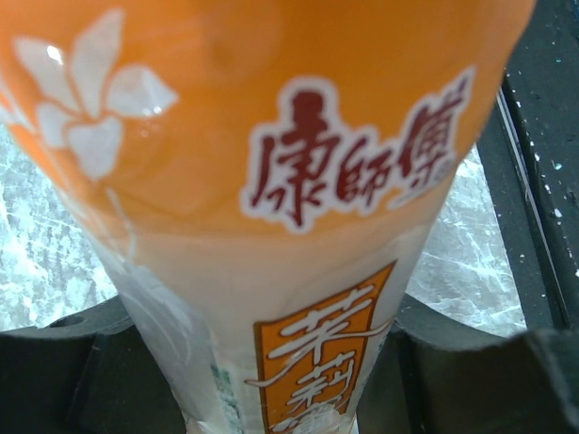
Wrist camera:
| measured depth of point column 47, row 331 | 7 cm. |
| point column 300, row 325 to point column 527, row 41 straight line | 30 cm. |
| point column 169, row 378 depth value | 9 cm. |
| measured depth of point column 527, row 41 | 26 cm. |
